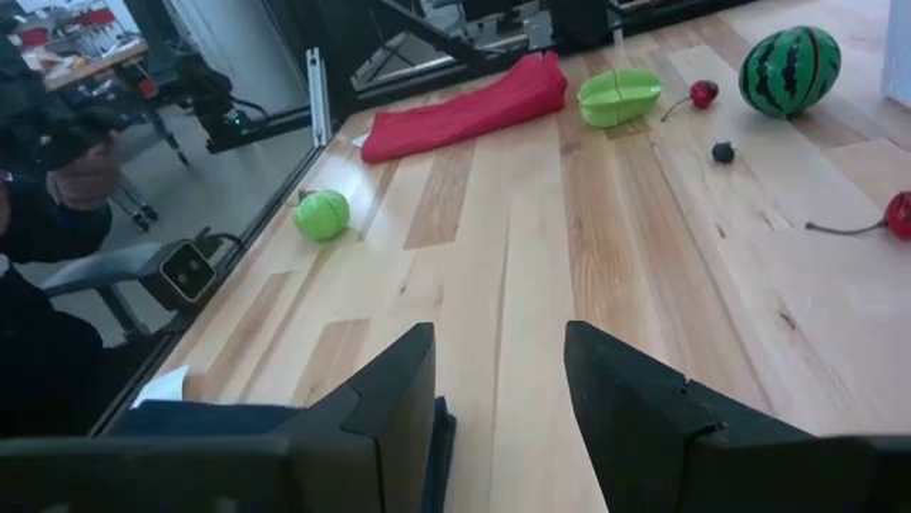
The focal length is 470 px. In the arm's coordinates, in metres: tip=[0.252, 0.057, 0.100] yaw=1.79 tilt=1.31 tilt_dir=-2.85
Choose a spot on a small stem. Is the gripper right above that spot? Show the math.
Small stem: at (880, 225)
Going straight down, the gripper lands: below the image
Error right in the image: about 0.199 m
Error up in the image: about 0.137 m
Image right, in the arm's axes = (cos(yaw), sin(yaw)) = (cos(1.79), sin(1.79)) = (-0.217, 0.976)
Image up, in the arm's axes = (-sin(yaw), cos(yaw)) = (-0.976, -0.217)
Move = error right * image right + error up * image up = 0.199 * (-0.217, 0.976) + 0.137 * (-0.976, -0.217) = (-0.177, 0.164) m
Target = tip + move = (0.252, 0.057) + (-0.177, 0.164) = (0.075, 0.221) m
Length of the move = sqrt((-0.177)^2 + 0.164^2) = 0.241 m
Lined up (within 0.02 m)? 0.241 >= 0.02, so no
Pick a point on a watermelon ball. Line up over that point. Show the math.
Watermelon ball: at (792, 64)
Going straight down, the gripper lands: below the image
Error right in the image: about 0.219 m
Error up in the image: about 0.271 m
Image right, in the arm's axes = (cos(yaw), sin(yaw)) = (cos(1.79), sin(1.79)) = (-0.217, 0.976)
Image up, in the arm's axes = (-sin(yaw), cos(yaw)) = (-0.976, -0.217)
Move = error right * image right + error up * image up = 0.219 * (-0.217, 0.976) + 0.271 * (-0.976, -0.217) = (-0.312, 0.155) m
Target = tip + move = (0.252, 0.057) + (-0.312, 0.155) = (-0.060, 0.212) m
Length of the move = sqrt((-0.312)^2 + 0.155^2) = 0.348 m
Lined up before moving (within 0.02 m)? 0.348 >= 0.02, so no
